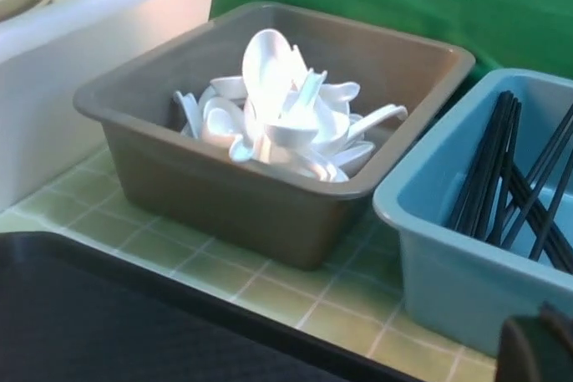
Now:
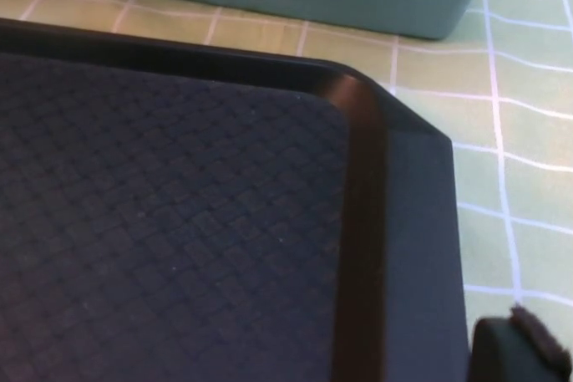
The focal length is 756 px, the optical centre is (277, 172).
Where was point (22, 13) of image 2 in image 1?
[301, 318]
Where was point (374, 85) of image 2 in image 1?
out of view
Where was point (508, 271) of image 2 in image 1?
out of view
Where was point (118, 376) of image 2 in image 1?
out of view
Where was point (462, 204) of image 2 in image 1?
out of view
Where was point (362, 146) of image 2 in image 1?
out of view
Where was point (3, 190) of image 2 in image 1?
out of view
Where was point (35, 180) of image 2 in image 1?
out of view
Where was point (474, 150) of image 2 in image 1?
out of view
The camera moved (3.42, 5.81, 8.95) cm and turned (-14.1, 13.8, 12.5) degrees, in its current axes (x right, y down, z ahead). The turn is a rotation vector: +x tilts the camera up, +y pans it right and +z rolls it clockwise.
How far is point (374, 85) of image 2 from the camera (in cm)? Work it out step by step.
Match in image 1: out of view, so can't triangulate
Depth by eye ≈ 31.4 cm
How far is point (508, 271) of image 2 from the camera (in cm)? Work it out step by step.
Match in image 1: out of view, so can't triangulate
Depth by eye ≈ 26.3 cm
